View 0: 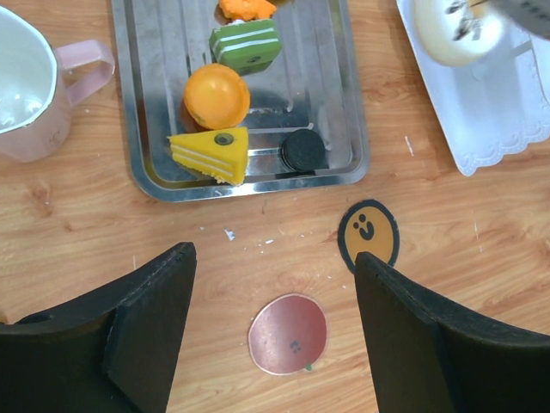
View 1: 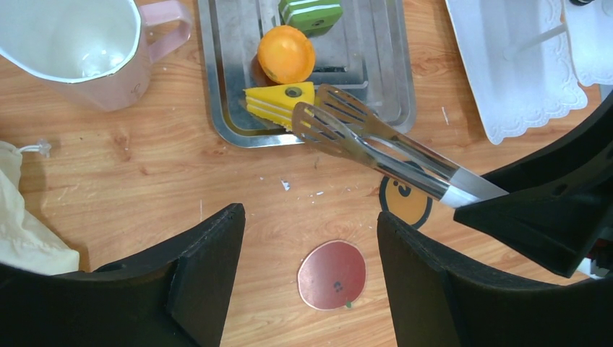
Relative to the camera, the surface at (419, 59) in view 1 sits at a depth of 429 millimeters.
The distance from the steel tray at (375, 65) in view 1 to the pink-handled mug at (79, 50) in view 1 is 318 millimeters.
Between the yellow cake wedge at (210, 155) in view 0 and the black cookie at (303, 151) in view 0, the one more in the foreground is the yellow cake wedge.
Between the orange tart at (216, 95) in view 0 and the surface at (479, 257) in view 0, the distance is 391 millimeters.
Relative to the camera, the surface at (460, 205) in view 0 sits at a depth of 482 millimeters.
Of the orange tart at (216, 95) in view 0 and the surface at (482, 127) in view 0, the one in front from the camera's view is the orange tart at (216, 95) in view 0.
